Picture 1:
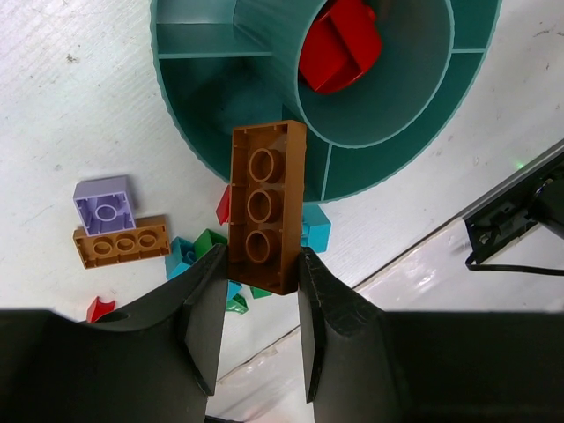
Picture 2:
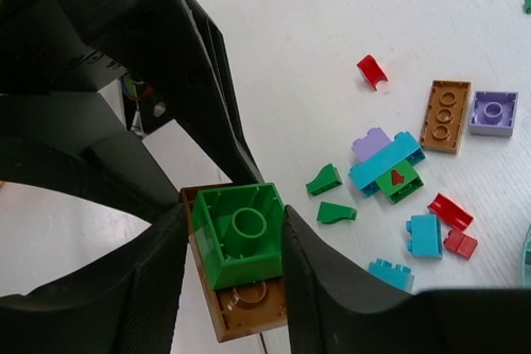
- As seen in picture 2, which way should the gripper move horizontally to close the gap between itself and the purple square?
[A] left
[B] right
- B
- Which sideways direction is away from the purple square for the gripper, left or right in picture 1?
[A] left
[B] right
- B
